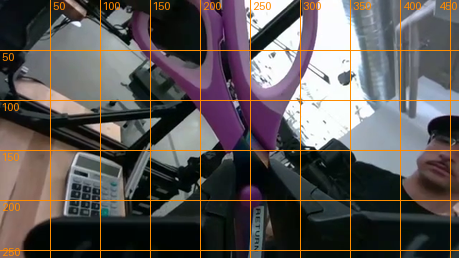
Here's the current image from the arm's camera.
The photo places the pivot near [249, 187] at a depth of 4 inches.
